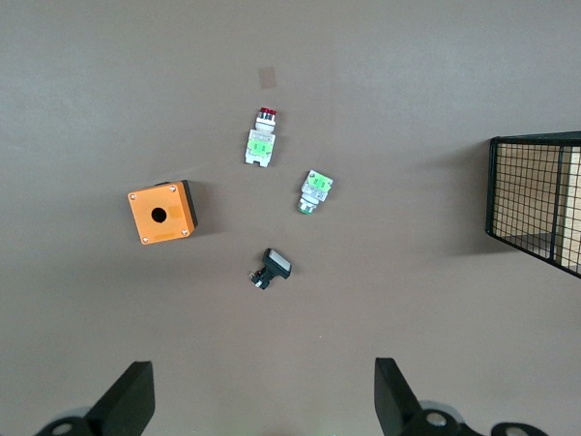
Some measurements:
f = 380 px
Give the 3D distance separating pixel column 578, row 211 and pixel column 22, row 54. Use mm. Answer in JSON.
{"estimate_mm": 764}
How far do you reckon pixel column 46, row 433 is from pixel column 474, row 159 (mm)? Answer in JSON.
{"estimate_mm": 624}
Can you tell how far pixel column 27, row 254 is from the camera (mm)? Answer in JSON.
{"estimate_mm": 601}
What's the as-the-crow-flies distance from pixel column 2, row 276 to pixel column 268, row 358 (mm)? Answer in JSON.
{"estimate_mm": 462}
